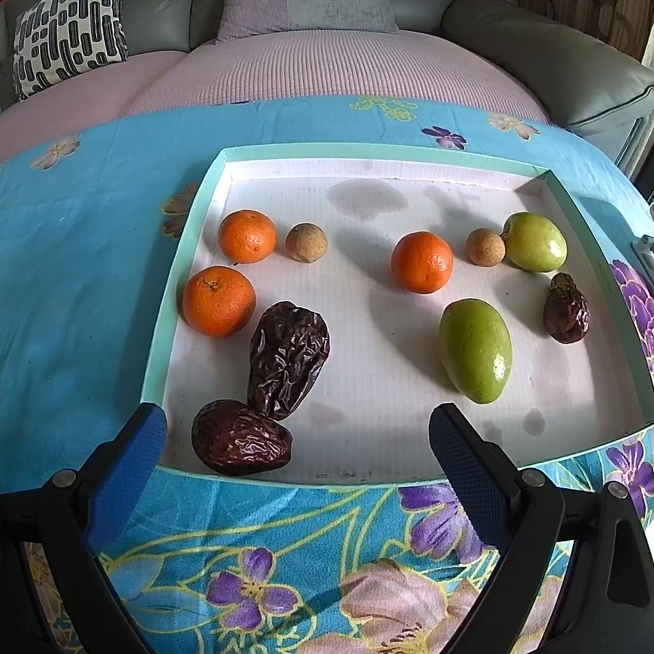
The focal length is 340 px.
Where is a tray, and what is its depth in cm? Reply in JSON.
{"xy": [568, 400], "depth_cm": 15.2}
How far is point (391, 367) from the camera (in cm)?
17.4
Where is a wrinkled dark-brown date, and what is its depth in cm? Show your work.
Pixel: (289, 345)
Endpoints: (250, 344), (317, 377)
Span in pixels = sqrt((317 - 250)^2 + (377 - 344)^2) = 75 px
Real span ≈ 3.5 cm
Distance = focal length * real span / span in pixels = 340 * 3.5 / 75 = 15.9 cm
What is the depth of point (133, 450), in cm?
8.2
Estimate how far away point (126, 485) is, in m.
0.075
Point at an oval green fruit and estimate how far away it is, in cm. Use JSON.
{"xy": [475, 340], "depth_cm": 14.3}
